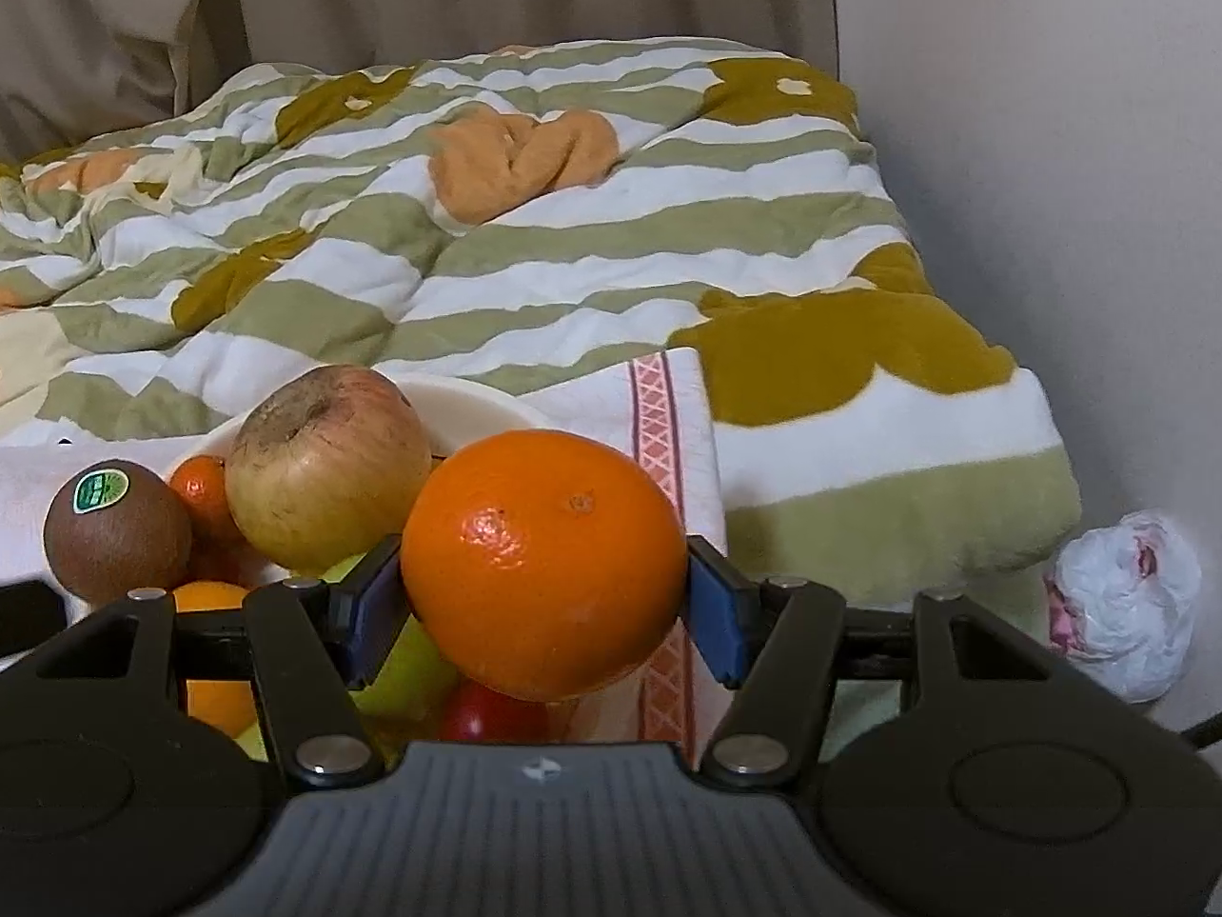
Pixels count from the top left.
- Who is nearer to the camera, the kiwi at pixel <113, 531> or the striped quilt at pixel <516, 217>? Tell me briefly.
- Should be the kiwi.
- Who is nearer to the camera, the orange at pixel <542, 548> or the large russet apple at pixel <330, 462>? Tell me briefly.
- Should be the orange.
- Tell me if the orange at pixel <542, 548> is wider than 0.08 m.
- No
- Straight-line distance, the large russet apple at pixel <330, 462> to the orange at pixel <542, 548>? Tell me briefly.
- approx 0.112 m
